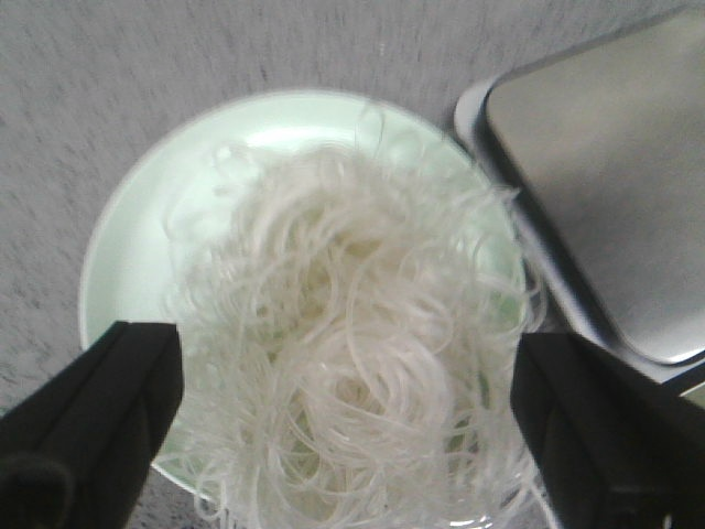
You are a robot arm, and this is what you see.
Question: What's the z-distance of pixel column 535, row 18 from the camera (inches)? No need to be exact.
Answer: Roughly 12 inches.

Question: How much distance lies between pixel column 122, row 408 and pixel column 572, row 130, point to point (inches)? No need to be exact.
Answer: Roughly 8 inches.

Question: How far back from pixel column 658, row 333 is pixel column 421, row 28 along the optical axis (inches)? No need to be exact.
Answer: Roughly 3 inches.

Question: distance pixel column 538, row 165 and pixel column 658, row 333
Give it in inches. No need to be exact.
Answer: Roughly 3 inches.

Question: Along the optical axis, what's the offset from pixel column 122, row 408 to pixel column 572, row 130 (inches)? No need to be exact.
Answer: Roughly 6 inches.

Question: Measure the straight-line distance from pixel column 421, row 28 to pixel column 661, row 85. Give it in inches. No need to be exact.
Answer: Roughly 5 inches.

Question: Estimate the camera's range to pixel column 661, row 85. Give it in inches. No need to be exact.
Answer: Roughly 9 inches.

